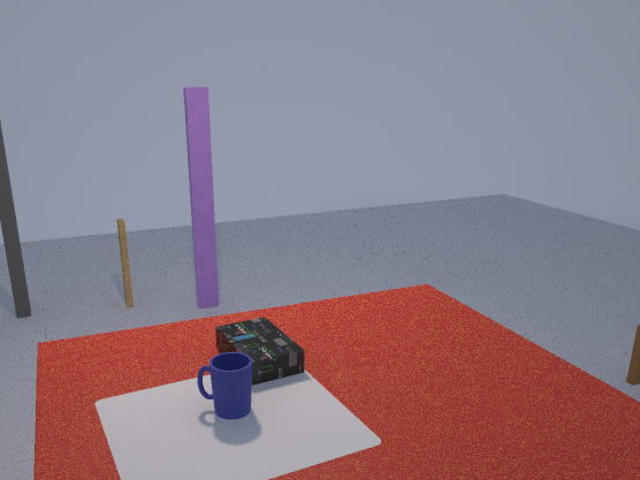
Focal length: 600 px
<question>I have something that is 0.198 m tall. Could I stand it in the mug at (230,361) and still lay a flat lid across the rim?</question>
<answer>no</answer>
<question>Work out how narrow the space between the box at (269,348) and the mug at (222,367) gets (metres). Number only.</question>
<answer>0.057</answer>
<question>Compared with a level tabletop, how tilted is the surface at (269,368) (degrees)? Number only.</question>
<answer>90</answer>
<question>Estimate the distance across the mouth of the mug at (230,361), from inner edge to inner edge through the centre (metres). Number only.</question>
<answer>0.070</answer>
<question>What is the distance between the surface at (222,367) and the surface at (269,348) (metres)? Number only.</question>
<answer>0.157</answer>
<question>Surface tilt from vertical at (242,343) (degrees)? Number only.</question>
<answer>89</answer>
